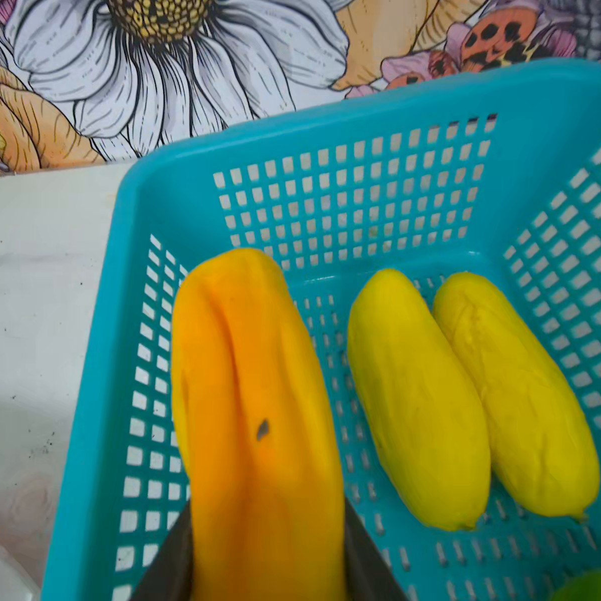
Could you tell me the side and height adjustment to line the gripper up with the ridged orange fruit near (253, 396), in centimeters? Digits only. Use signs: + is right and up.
(-0.5, +3.1)
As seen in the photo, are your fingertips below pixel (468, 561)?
no
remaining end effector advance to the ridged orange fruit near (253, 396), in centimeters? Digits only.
0.6
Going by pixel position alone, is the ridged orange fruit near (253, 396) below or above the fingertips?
above
